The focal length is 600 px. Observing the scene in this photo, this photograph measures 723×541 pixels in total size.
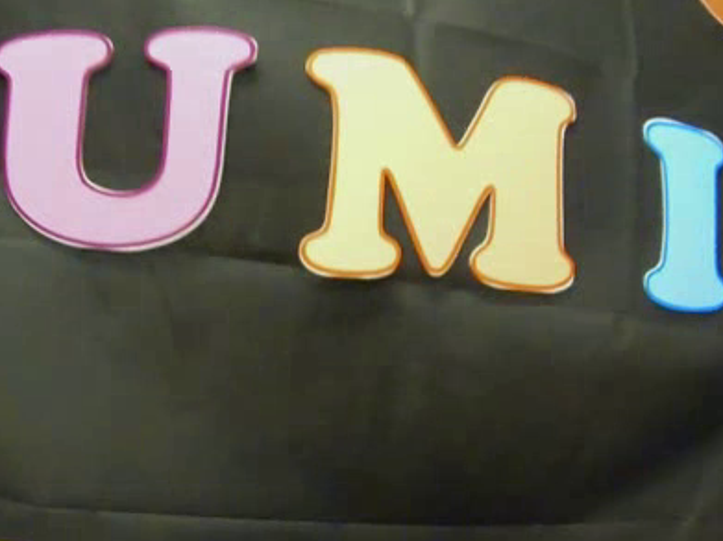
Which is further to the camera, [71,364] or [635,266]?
[635,266]

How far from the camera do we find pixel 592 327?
0.71m

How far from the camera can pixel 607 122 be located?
0.71 metres

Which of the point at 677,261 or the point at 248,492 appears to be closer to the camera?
the point at 248,492

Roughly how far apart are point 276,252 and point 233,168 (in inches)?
4.45

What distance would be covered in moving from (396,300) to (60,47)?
0.52 meters

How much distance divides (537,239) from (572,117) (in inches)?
7.45

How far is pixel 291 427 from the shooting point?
634 mm

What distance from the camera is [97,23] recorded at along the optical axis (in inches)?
23.40

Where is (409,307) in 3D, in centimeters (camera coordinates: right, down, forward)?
(5.5, 4.6, 65.9)

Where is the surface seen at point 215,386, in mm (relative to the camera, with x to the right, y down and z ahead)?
(-159, 145, 616)

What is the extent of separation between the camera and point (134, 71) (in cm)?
60.3

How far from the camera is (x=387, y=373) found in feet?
2.15

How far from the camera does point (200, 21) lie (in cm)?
61.7

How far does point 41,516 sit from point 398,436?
0.45 m

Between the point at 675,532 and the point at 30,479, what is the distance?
96.9cm

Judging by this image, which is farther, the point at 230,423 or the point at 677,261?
the point at 677,261

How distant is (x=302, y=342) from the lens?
63.6cm

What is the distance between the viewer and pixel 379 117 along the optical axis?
647mm

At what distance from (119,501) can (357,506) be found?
0.29m

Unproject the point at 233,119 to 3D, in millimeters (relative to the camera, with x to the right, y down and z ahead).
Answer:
(-131, -193, 619)
